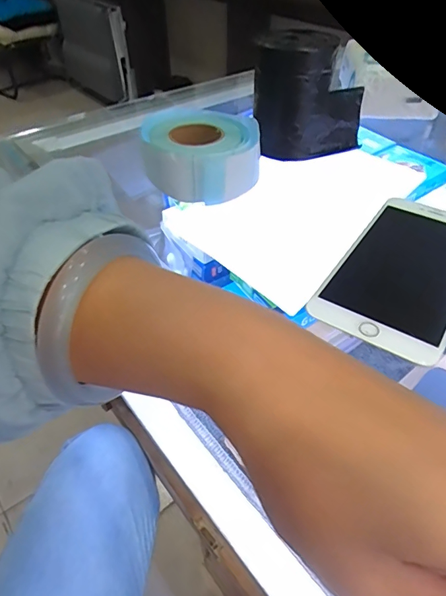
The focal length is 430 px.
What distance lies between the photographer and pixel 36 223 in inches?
6.42

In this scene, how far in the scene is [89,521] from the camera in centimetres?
47.3

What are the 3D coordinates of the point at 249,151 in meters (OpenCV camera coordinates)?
(0.020, -0.113, 0.330)

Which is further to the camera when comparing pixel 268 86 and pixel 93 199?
pixel 268 86

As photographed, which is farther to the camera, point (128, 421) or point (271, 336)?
point (128, 421)

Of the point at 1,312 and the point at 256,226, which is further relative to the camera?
the point at 256,226

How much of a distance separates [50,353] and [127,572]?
1.374ft

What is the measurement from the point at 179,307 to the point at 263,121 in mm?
296

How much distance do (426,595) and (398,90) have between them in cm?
45.5

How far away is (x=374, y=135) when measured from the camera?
2.265 feet

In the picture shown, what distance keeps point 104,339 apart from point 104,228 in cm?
4.5

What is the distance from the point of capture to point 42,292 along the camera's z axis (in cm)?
14.7

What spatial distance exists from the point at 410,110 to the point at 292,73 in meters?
0.169

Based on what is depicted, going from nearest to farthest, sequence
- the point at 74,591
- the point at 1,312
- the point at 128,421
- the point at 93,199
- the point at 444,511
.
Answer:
the point at 444,511 → the point at 1,312 → the point at 93,199 → the point at 74,591 → the point at 128,421

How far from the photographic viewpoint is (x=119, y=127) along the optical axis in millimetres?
483

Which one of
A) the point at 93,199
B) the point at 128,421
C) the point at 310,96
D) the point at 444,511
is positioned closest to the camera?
the point at 444,511

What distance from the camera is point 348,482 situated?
0.352 ft

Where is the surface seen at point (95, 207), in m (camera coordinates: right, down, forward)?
(-0.056, -0.040, 0.190)

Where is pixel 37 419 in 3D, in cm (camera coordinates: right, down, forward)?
(-7.2, 4.8, 16.7)

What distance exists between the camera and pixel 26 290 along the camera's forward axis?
0.486 ft

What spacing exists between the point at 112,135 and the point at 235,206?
0.192 m

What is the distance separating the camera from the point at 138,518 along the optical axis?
0.509m

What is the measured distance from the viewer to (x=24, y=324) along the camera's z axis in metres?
0.148
